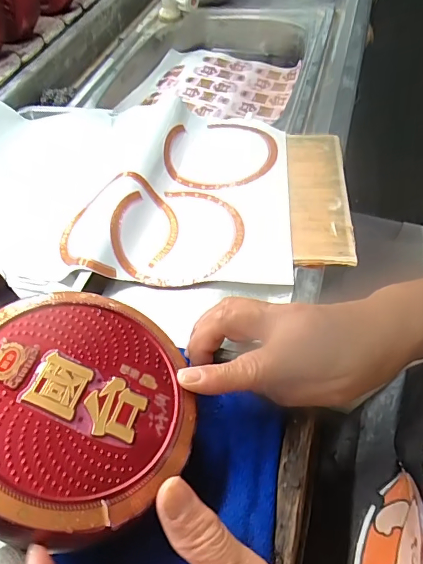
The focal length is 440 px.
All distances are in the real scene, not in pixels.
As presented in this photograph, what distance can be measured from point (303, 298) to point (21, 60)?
648 mm

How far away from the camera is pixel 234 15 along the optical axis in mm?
950

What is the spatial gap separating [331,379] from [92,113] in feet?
1.679

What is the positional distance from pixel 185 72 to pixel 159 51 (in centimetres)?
9.5

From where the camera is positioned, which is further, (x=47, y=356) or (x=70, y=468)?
(x=47, y=356)

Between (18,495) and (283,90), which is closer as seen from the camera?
(18,495)

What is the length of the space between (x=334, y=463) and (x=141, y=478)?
204mm

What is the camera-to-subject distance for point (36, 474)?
0.631ft

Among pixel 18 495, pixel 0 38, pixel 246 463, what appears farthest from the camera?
pixel 0 38

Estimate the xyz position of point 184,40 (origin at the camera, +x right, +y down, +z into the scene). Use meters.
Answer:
(-0.057, -0.488, 0.944)

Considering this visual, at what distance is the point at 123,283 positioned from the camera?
1.421 ft

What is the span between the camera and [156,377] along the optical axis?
24.4cm

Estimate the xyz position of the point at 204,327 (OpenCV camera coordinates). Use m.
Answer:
(-0.005, 0.029, 0.276)

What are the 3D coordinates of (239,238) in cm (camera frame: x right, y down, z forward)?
(2.7, -4.3, 45.5)

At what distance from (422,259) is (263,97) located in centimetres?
52.5

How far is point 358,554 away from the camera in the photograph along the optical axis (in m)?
0.297

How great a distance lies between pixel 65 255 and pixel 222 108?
464mm

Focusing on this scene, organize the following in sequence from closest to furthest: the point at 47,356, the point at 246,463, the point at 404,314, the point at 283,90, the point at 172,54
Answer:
the point at 47,356, the point at 246,463, the point at 404,314, the point at 283,90, the point at 172,54

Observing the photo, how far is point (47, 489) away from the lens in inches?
7.47

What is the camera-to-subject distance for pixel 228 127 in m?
0.601

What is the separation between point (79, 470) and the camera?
200mm

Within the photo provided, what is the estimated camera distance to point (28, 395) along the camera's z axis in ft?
0.693

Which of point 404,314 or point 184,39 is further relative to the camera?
point 184,39
